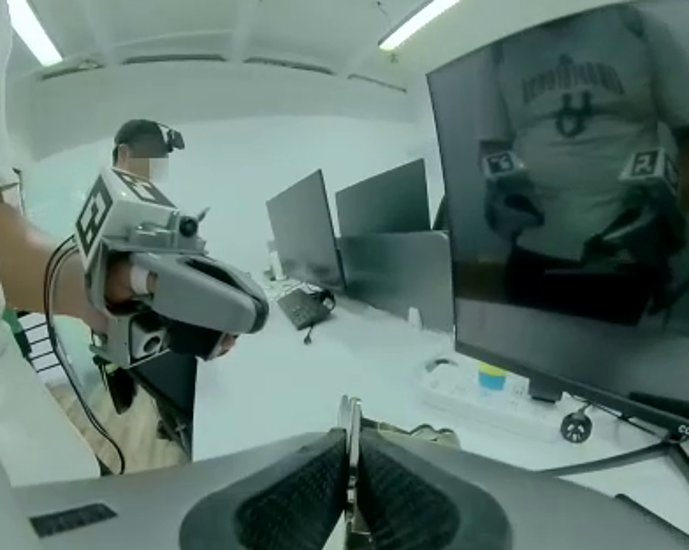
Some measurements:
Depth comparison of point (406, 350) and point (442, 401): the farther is point (406, 350).
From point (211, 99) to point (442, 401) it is 378.5 cm.
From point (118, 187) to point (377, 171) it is 388.3 cm.
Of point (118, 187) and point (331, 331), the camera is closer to point (118, 187).
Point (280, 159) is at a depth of 312.4 cm.
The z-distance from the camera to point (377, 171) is 372.6 cm.
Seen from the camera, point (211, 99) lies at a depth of 276.7 cm.
